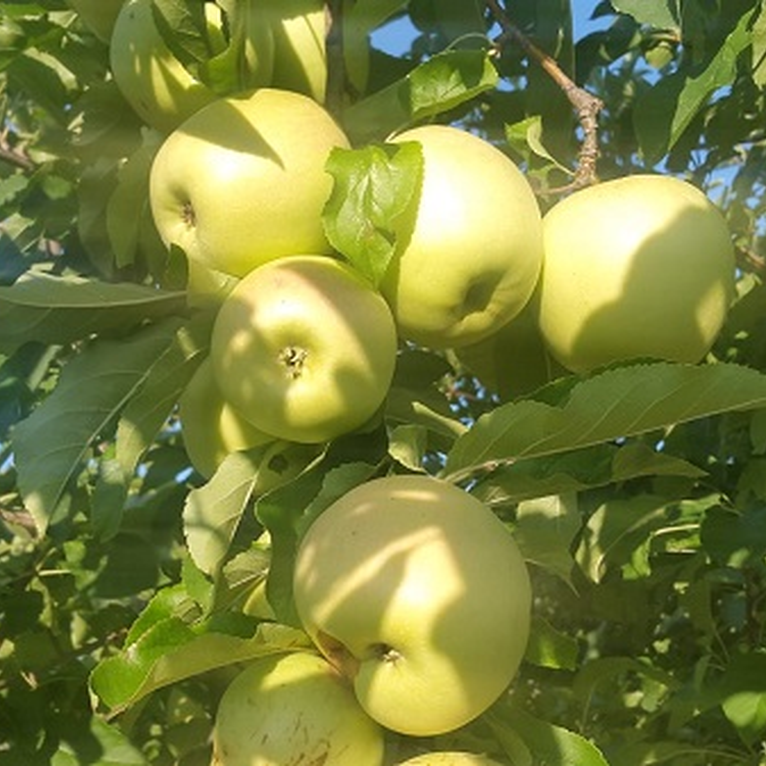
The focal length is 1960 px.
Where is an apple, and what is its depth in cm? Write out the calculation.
Location: (414, 601)
Endpoints: (360, 485), (473, 717)
Apparent size = √((473 − 360)² + (717 − 485)²) = 258 px
Physical size ≈ 7.4 cm
Depth = focal length × physical size / apparent size = 1960 × 7.4 / 258 = 56.2 cm
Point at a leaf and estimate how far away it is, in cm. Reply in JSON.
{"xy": [605, 410], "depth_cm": 57.3}
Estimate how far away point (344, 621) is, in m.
0.561
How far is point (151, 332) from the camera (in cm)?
65.1
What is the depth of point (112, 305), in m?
0.644
